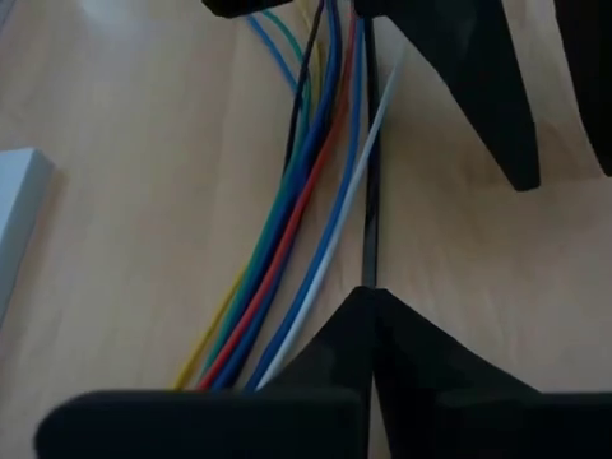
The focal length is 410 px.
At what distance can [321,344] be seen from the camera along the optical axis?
7.2 cm

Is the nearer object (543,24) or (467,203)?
(467,203)

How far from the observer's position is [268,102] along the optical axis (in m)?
0.16

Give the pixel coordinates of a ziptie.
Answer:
(369, 278)

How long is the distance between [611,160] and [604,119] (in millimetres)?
11

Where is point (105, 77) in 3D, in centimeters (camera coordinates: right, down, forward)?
(-8.6, -6.6, 18.4)

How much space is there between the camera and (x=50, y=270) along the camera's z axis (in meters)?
0.14

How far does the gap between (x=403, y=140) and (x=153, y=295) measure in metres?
0.10

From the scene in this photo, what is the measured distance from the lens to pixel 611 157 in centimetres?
9.8

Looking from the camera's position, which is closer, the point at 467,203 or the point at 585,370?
the point at 585,370

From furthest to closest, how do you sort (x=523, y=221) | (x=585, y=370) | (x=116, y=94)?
1. (x=116, y=94)
2. (x=523, y=221)
3. (x=585, y=370)

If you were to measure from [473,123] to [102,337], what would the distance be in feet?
0.39

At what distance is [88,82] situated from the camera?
18.4 centimetres

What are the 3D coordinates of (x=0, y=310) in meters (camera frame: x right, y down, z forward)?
(-0.091, 0.024, 0.129)

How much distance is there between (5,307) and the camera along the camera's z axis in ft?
0.43

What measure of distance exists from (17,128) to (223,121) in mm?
86

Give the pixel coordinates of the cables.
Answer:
(297, 217)

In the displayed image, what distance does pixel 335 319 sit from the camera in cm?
8.3

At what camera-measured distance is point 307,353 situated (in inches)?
2.70
